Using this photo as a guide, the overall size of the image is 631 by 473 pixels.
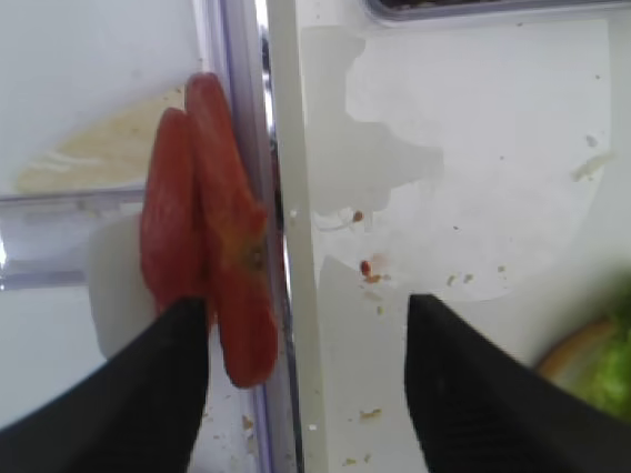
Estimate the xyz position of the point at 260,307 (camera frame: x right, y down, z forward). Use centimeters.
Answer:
(-1.5, 1.9, 14.8)

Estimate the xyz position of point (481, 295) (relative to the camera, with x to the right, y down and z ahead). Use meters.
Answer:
(0.061, 0.022, 0.204)

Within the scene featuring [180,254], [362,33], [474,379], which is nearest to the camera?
[474,379]

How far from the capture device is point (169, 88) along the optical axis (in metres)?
0.181

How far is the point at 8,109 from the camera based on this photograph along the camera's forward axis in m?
0.182

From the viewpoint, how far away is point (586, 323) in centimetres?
20.8

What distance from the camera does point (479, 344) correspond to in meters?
0.095

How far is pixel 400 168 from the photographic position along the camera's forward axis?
0.189m

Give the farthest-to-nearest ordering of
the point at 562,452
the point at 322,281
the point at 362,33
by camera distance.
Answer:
the point at 322,281 > the point at 362,33 > the point at 562,452

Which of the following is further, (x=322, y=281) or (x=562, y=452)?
(x=322, y=281)

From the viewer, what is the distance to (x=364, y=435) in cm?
22.3

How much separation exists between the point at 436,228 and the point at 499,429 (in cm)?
12.9

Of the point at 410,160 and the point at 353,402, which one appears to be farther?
the point at 353,402

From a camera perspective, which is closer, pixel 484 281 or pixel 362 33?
pixel 362 33

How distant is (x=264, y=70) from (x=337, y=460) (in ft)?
0.509

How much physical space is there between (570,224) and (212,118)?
13.1 centimetres

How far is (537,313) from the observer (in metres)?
0.207

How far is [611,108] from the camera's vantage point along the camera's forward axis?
0.603 ft

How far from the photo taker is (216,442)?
0.738ft

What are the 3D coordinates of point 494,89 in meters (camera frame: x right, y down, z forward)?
(0.060, -0.049, 0.181)

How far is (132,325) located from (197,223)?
34mm

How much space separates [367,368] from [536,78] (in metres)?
0.120

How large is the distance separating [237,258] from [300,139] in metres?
0.055
